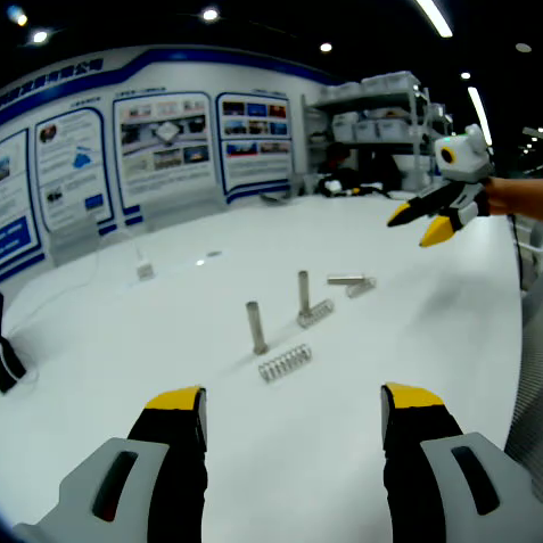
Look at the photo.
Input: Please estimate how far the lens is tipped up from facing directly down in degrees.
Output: Roughly 66°.
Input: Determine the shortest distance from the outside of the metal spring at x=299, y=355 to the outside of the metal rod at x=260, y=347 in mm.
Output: Roughly 15 mm.
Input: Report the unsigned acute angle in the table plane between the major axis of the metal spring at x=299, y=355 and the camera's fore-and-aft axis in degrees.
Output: Roughly 60°.
